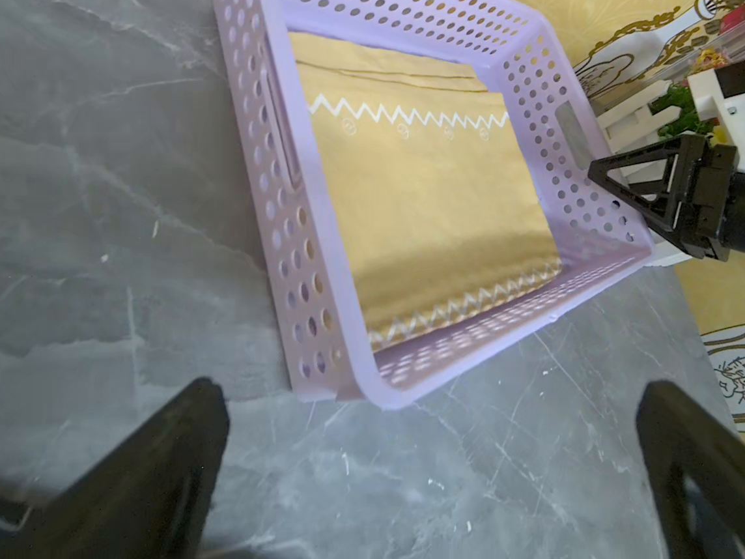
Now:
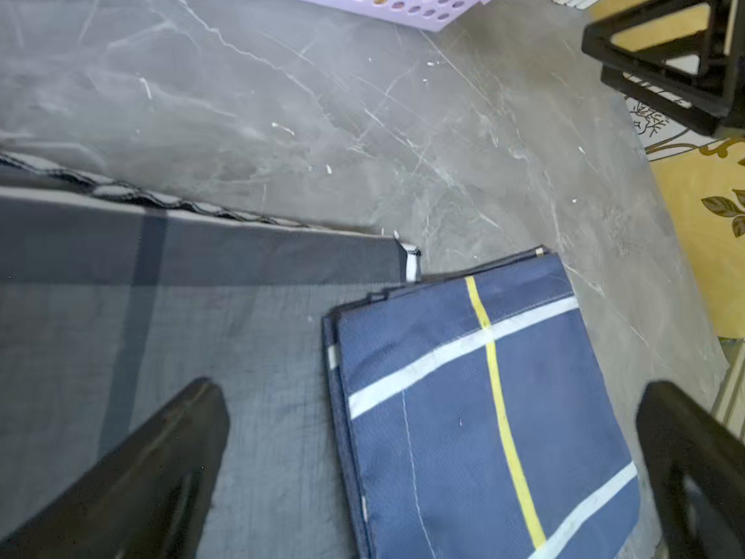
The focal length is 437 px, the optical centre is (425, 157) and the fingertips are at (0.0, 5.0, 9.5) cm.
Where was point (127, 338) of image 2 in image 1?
out of view
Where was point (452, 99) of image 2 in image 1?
[564, 410]
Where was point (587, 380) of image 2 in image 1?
out of view
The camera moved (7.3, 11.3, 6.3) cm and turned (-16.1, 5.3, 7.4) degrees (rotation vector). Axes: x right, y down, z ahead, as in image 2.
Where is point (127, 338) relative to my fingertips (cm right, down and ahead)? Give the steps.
Match in image 1: out of view, so can't triangulate
Depth: about 14.4 cm
Right of the camera: about -9.8 cm
Down from the camera: about 5.6 cm
From the fingertips = (right, down, depth) - fingertips = (-9.8, 5.6, 14.4) - (0.0, 5.0, 9.5) = (-9.8, 0.6, 4.9) cm
Between the fingers? no
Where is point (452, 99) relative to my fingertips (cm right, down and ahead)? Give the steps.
Match in image 1: (564, 410)
Lens distortion: small, but non-square pixels can throw off triangulation
Depth: about 33.3 cm
Right of the camera: about 2.1 cm
Down from the camera: about -4.1 cm
From the fingertips = (right, down, depth) - fingertips = (2.1, -4.1, 33.3) - (0.0, 5.0, 9.5) = (2.1, -9.1, 23.8) cm
Between the fingers? no
